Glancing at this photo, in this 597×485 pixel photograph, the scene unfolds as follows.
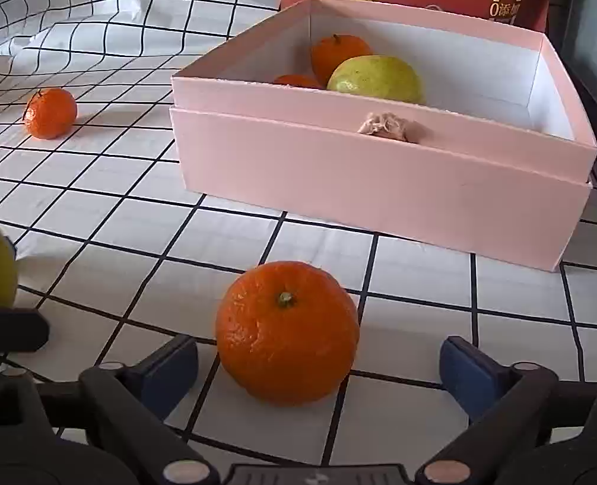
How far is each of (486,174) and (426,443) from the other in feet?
0.35

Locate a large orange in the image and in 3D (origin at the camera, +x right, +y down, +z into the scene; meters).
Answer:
(287, 330), at (-0.003, 0.025, 0.125)

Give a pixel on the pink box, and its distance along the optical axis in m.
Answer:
(372, 187), 0.194 m

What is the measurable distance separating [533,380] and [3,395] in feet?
0.36

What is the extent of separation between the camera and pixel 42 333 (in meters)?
0.16

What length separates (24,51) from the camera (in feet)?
1.44

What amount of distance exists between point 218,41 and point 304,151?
0.30 metres

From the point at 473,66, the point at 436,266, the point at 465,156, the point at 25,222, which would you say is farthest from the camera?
the point at 473,66

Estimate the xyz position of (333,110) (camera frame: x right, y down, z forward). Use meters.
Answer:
(0.014, -0.055, 0.178)

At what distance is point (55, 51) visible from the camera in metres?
0.43

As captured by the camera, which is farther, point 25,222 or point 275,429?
point 25,222

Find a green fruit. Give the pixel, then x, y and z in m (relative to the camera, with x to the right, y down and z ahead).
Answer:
[375, 78], at (0.040, -0.087, 0.221)

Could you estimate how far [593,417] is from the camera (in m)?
0.06

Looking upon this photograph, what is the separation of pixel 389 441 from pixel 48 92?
12.75 inches

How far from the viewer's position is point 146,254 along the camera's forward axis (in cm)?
20.4

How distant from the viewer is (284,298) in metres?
0.13

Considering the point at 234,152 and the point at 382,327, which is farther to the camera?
the point at 234,152

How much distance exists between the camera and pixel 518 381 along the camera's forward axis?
0.270 ft

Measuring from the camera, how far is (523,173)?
6.29 inches

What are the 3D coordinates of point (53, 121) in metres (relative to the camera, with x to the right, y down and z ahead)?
(-0.185, -0.090, 0.287)
